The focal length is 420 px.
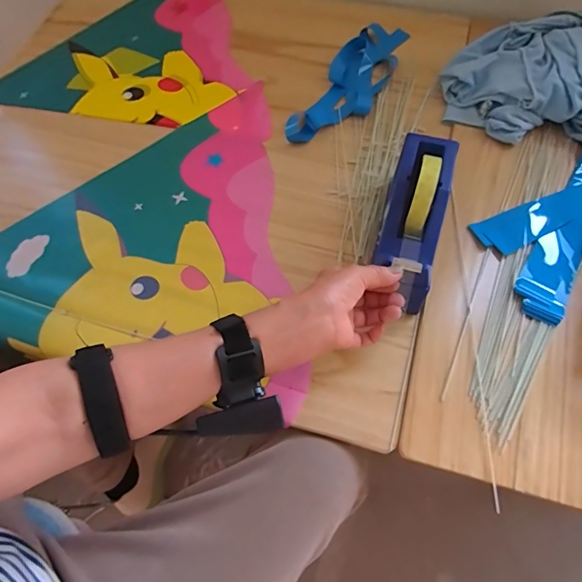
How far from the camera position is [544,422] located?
0.449 m

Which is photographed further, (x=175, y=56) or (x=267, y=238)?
(x=175, y=56)

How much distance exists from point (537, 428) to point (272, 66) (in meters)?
0.662

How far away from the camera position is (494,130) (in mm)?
620

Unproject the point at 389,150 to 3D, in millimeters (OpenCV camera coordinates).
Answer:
(146, -208, 624)

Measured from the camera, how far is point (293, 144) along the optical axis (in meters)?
0.640

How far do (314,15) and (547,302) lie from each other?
0.623 metres

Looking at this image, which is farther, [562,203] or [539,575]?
[539,575]

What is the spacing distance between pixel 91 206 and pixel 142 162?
0.335 feet

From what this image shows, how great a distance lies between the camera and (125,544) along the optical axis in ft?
1.372

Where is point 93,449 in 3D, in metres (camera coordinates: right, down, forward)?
(-0.143, 0.115, 0.303)

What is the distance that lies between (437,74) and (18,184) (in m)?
0.677

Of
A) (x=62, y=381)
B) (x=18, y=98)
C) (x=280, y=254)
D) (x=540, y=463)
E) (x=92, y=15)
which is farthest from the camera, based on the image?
(x=92, y=15)

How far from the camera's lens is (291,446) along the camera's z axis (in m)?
0.456

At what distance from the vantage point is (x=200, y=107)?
682 mm

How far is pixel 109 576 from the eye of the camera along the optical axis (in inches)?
15.24

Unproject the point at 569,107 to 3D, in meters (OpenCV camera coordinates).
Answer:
(0.392, -0.257, 0.589)

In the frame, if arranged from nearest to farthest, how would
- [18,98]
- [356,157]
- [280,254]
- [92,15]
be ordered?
[280,254], [356,157], [18,98], [92,15]

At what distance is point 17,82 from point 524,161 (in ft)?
2.717

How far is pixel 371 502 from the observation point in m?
0.854

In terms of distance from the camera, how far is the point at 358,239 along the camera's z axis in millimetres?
561

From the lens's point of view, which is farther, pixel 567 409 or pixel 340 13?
pixel 340 13

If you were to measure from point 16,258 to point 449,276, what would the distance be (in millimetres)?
573
